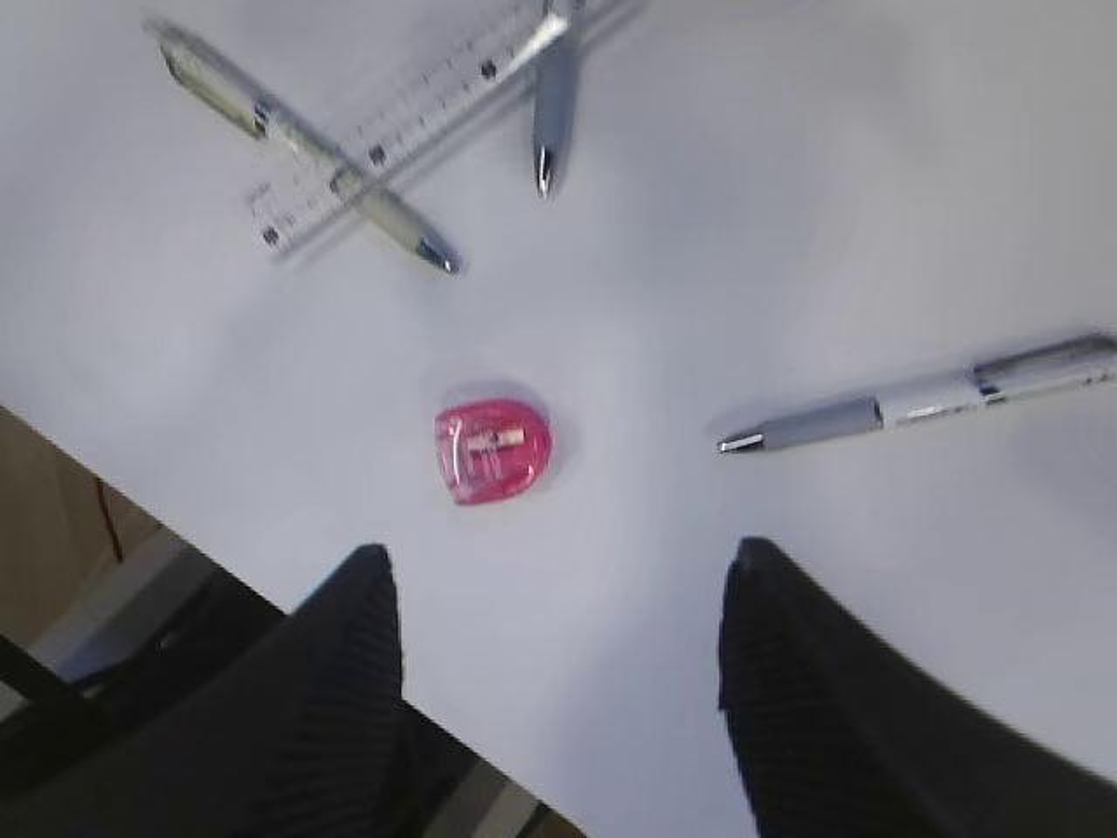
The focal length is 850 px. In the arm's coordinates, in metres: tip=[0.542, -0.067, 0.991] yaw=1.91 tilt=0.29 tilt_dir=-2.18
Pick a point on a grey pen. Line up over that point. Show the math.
Grey pen: at (1079, 362)
Where the gripper would land: (635, 353)
Offset right in the image ≈ 0.145 m
Offset up in the image ≈ 0.002 m
Image right, in the arm's axes = (cos(yaw), sin(yaw)) = (cos(1.91), sin(1.91)) = (-0.333, 0.943)
Image up, in the arm's axes = (-sin(yaw), cos(yaw)) = (-0.943, -0.333)
Move = offset right × image right + offset up × image up = 0.145 × (-0.333, 0.943) + 0.002 × (-0.943, -0.333) = (-0.050, 0.136) m
New position = tip + move = (0.542, -0.067) + (-0.050, 0.136) = (0.492, 0.069) m
Length of the move = √((-0.050)² + 0.136²) = 0.145 m
Lined up already (within 0.02 m)? 0.145 ≥ 0.02, so no
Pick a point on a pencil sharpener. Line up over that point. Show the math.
Pencil sharpener: at (494, 444)
Where the gripper would land: (635, 353)
Offset right in the image ≈ -0.049 m
Offset up in the image ≈ -0.031 m
Image right, in the arm's axes = (cos(yaw), sin(yaw)) = (cos(1.91), sin(1.91)) = (-0.333, 0.943)
Image up, in the arm's axes = (-sin(yaw), cos(yaw)) = (-0.943, -0.333)
Move = offset right × image right + offset up × image up = -0.049 × (-0.333, 0.943) + (-0.031) × (-0.943, -0.333) = (0.046, -0.036) m
New position = tip + move = (0.542, -0.067) + (0.046, -0.036) = (0.588, -0.103) m
Length of the move = √(0.046² + (-0.036)²) = 0.058 m
Lined up already (within 0.02 m)? 0.058 ≥ 0.02, so no
